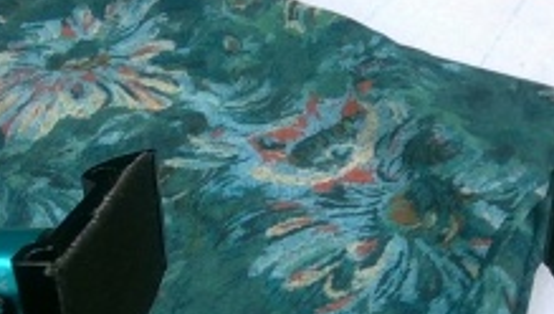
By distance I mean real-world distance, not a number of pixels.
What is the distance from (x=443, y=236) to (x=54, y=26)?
0.247 meters

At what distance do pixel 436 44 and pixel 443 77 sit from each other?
2.22 inches

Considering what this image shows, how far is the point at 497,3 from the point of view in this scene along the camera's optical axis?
33.4cm

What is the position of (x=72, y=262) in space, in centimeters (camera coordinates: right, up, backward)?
(-2.8, -1.4, -7.6)

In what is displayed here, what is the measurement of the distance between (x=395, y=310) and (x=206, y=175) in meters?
0.090

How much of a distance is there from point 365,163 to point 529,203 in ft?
0.207

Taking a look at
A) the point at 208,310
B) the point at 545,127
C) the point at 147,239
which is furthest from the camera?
the point at 545,127

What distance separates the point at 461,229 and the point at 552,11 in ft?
0.687

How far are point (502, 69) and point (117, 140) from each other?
192 millimetres

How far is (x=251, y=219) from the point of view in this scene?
7.74 inches

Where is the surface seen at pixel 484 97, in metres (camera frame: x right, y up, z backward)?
(0.090, 0.026, -0.236)

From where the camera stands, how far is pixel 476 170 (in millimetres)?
198

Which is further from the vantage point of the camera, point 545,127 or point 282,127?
point 282,127

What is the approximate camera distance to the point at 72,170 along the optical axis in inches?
8.92

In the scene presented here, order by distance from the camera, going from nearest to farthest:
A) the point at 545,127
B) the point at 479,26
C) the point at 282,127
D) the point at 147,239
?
the point at 147,239
the point at 545,127
the point at 282,127
the point at 479,26

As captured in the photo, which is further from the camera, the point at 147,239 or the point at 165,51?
the point at 165,51

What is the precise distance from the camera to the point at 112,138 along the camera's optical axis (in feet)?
0.779

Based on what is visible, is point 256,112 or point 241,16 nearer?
point 256,112

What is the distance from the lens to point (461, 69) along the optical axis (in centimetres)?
25.7

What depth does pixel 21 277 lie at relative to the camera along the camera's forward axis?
0.073 metres

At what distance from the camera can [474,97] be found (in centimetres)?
23.7

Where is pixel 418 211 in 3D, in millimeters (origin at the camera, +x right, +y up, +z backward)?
(51, -20, -194)

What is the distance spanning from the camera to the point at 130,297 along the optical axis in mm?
92
